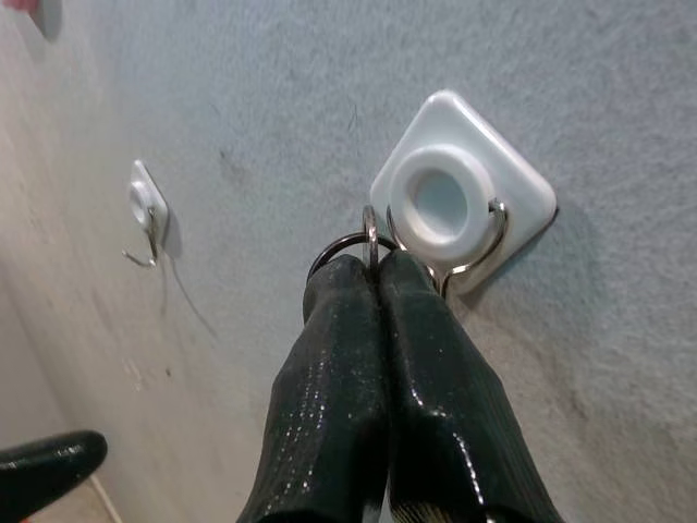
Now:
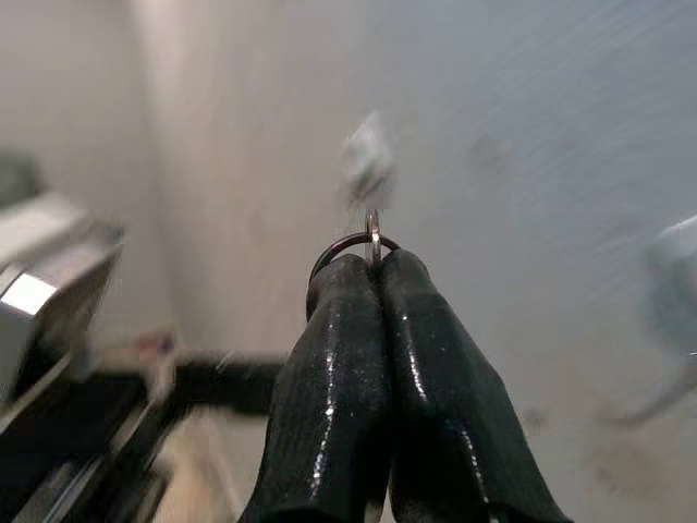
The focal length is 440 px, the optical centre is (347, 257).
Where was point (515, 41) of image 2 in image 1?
[208, 47]
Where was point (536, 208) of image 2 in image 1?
[279, 209]
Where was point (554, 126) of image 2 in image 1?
[262, 121]
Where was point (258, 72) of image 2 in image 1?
[48, 147]
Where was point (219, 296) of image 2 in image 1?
[93, 401]
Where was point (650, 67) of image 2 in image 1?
[301, 38]
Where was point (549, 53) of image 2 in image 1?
[234, 51]
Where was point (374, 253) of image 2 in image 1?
on the gripper
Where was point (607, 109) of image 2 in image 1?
[289, 90]
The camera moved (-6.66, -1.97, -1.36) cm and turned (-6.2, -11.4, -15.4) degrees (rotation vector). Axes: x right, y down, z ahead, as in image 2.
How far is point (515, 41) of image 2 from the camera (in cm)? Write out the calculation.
In image 1: (208, 47)
Lens distortion: small
Without the rotation = (208, 47) rotated by (6.2, 11.4, 15.4) degrees = (361, -26)
Shift in x = 361 - 515 = -154 px
Pixels from centre = 361 - 347 = 14 px
Depth = (focal length * move right - pixels from centre * move ahead) / shift = (440 * (-6.66) - 14 * (-1.36)) / (-154) = (-2930.4 - (-19.04)) / (-154) = -2911.36 / (-154) = 18.9 cm
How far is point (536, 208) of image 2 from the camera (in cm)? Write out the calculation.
In image 1: (279, 209)
Lens distortion: small
Without the rotation = (279, 209) rotated by (6.2, 11.4, 15.4) degrees = (387, 156)
Shift in x = 387 - 536 = -149 px
Pixels from centre = 387 - 347 = 40 px
Depth = (focal length * move right - pixels from centre * move ahead) / shift = (440 * (-6.66) - 40 * (-1.36)) / (-149) = (-2930.4 - (-54.4)) / (-149) = -2876 / (-149) = 19.3 cm
